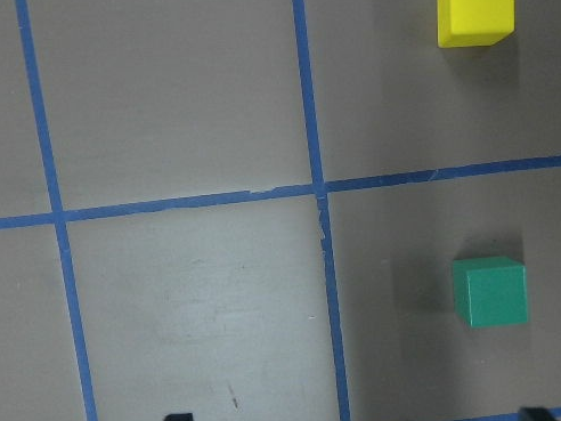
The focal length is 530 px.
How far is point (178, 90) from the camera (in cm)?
46.7
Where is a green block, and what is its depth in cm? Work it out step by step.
Location: (488, 282)
Edge pixels: (455, 294), (526, 289)
Size in the image = sqrt((526 - 455)^2 + (294 - 289)^2) = 71 px
Actual size: about 5.9 cm
Depth = focal length * actual size / size in the image = 530 * 5.9 / 71 = 44.0 cm
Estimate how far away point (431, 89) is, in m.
0.466
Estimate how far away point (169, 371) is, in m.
0.501
